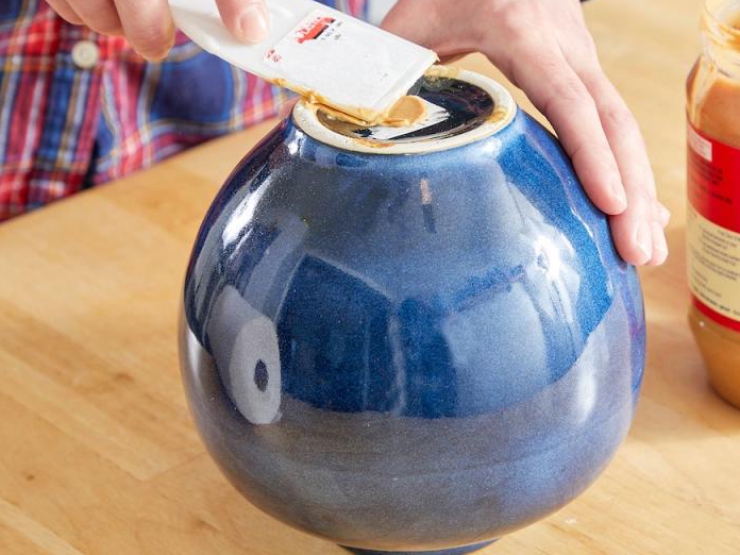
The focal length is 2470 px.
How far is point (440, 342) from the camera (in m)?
0.842
